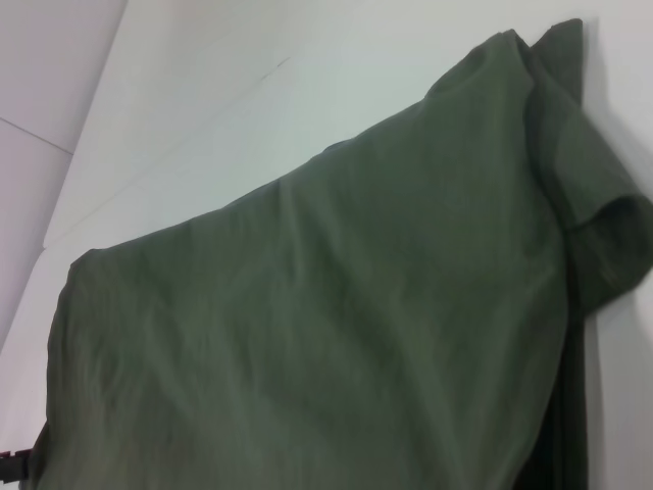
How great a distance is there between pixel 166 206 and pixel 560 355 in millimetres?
478

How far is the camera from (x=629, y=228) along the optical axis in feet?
0.764

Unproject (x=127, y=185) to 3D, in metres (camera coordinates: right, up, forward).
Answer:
(-0.251, 0.077, 0.762)

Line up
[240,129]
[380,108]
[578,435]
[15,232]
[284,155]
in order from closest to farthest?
[578,435]
[380,108]
[284,155]
[240,129]
[15,232]

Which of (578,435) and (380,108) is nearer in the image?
(578,435)

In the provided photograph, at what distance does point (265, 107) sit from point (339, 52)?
3.69 inches

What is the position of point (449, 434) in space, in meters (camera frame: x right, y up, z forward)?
(0.044, -0.070, 0.233)

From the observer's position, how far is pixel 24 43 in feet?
3.423

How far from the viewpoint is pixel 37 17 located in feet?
3.505

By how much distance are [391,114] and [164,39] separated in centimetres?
61.5

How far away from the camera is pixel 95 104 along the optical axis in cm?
108.4

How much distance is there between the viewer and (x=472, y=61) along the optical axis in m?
0.324

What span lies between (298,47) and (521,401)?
407 millimetres

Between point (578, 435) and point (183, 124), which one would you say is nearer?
point (578, 435)

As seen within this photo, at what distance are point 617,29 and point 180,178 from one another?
0.452 meters

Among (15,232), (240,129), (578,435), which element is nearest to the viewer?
(578,435)

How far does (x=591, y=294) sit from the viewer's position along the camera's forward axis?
0.233 meters

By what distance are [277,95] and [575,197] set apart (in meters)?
0.342

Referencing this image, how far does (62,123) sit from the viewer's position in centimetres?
106.3

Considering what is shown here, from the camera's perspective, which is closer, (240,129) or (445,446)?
(445,446)

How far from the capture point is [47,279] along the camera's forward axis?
2.815 feet

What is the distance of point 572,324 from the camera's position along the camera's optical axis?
0.235m

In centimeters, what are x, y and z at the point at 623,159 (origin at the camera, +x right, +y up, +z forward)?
(11.8, 3.6, 25.3)
